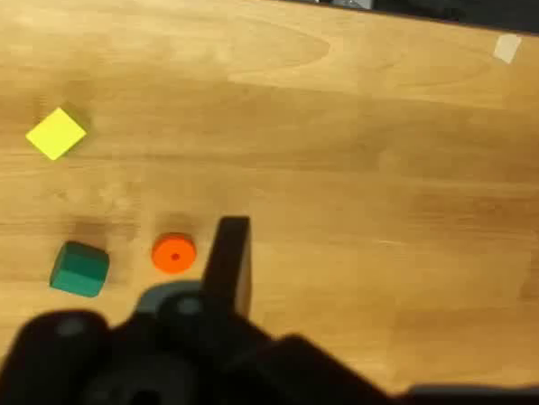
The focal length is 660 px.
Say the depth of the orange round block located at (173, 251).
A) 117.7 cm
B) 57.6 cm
B)
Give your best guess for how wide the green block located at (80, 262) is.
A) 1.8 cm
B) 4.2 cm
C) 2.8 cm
B)
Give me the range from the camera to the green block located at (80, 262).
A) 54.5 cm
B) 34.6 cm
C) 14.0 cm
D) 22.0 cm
A)
